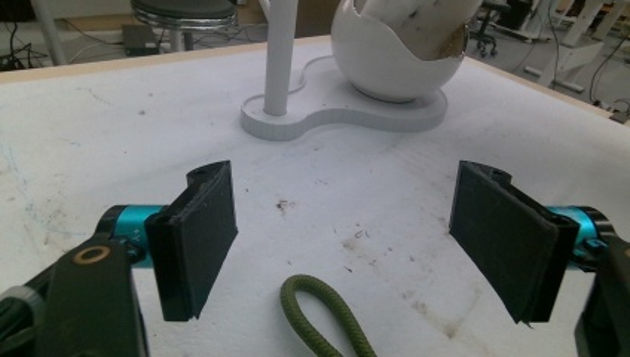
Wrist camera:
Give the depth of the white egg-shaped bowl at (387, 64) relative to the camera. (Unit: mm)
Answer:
approx. 288 mm
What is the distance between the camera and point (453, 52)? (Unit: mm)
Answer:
approx. 304 mm
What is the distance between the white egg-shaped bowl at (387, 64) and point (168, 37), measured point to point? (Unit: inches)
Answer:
approx. 81.6 in
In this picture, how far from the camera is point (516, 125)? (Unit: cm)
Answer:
approx. 37.8 cm
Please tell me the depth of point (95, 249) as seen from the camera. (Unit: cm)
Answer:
approx. 6.7 cm
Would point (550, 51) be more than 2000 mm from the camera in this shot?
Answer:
yes
